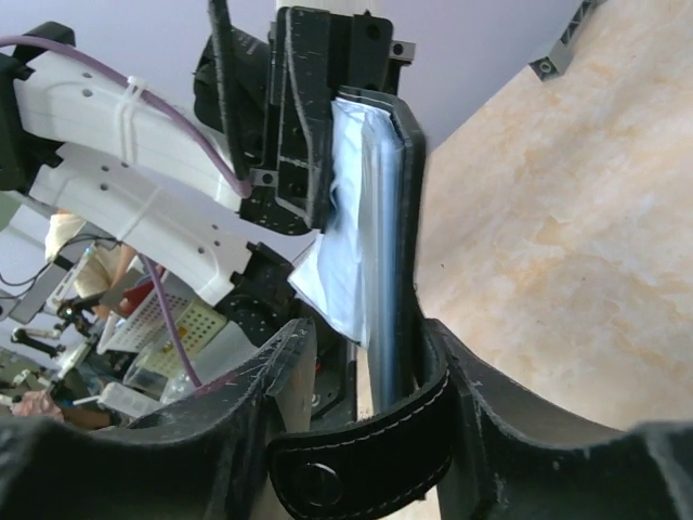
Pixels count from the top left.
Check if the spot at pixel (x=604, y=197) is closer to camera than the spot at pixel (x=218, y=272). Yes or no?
yes
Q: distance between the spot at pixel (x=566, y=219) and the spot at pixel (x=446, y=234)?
Roughly 15.8cm.
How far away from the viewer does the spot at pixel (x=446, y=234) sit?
52.5cm from the camera.
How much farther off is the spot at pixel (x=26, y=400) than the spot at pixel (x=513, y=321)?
Just about 262.1cm.
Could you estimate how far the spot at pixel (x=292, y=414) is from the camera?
9.2cm, roughly.
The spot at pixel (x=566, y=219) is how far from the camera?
38.5cm or so.
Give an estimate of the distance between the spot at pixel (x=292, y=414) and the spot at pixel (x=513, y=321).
My estimate is 31.0cm.
